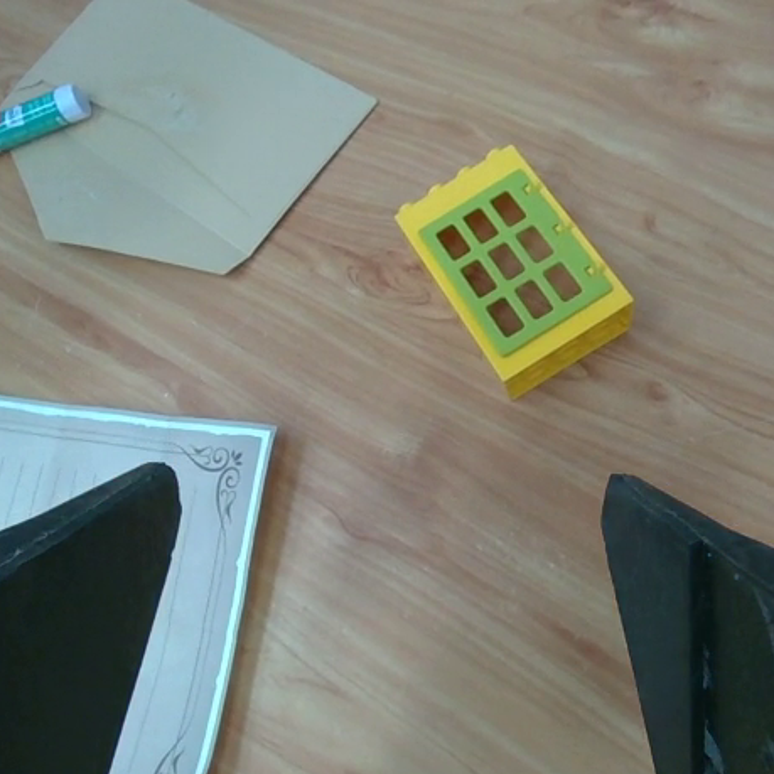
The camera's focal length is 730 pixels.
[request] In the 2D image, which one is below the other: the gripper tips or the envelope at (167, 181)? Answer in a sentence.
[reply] The gripper tips appear below the envelope at (167, 181) in the 2D image.
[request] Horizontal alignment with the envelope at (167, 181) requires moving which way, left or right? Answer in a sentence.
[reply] To line up with the envelope at (167, 181), the gripper must shift left.
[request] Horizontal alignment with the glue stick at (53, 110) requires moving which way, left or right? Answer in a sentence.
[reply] To line up with the glue stick at (53, 110), the gripper must shift left.
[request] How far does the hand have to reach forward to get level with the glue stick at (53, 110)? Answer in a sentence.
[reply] In the pointing direction, the distance still to close between the jaws and the glue stick at (53, 110) is 12.5 in.
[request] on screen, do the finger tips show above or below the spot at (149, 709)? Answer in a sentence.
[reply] The finger tips appear above the spot at (149, 709) in the picture.
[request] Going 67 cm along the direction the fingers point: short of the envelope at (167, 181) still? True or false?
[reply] False.
